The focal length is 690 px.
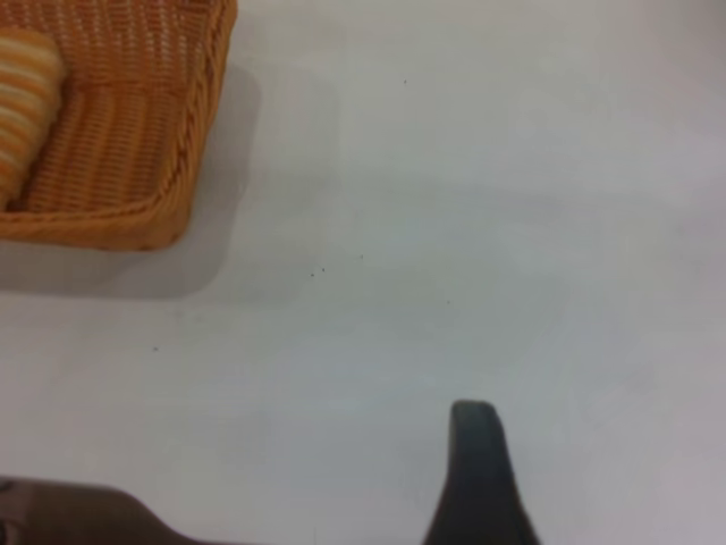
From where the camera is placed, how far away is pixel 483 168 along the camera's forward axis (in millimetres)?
522

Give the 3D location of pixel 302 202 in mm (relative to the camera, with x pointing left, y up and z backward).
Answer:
(41, 56, -508)

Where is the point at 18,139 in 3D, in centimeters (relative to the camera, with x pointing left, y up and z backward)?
(22.7, 9.4, -46.7)

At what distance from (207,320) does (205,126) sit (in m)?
0.130

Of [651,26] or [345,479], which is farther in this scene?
[651,26]

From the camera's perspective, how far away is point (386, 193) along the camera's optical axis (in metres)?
0.512

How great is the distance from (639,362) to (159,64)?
15.74 inches

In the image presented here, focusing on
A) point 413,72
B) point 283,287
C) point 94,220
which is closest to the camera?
point 94,220

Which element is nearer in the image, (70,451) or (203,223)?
(70,451)

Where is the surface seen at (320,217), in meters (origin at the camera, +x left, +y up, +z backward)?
(0.027, 0.045, -0.503)

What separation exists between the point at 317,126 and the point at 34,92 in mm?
199

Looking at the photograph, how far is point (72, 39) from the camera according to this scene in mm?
510

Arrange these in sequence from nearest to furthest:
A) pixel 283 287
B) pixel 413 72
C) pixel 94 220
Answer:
pixel 94 220, pixel 283 287, pixel 413 72

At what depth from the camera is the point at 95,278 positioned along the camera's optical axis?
1.577 feet

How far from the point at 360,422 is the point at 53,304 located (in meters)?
0.223

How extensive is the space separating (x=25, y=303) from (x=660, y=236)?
0.445 metres

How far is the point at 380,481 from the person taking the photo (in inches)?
16.65

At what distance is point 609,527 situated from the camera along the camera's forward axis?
1.353ft

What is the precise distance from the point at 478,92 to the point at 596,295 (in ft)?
0.624

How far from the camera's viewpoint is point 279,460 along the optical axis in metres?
0.428

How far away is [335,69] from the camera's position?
0.562 meters

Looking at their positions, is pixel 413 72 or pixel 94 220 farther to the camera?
pixel 413 72

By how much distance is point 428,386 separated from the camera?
44.8 cm
